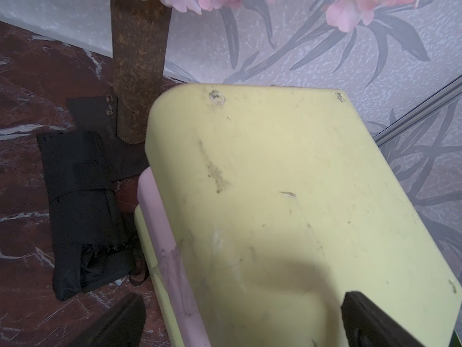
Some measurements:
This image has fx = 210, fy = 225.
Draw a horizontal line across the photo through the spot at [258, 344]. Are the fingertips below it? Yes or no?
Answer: No.
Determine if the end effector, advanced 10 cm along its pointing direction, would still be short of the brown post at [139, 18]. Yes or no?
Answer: Yes.
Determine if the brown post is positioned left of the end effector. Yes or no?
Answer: Yes.
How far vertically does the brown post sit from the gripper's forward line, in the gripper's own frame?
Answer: 12.7 cm up.
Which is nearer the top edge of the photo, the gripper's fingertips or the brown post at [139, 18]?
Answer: The brown post at [139, 18].
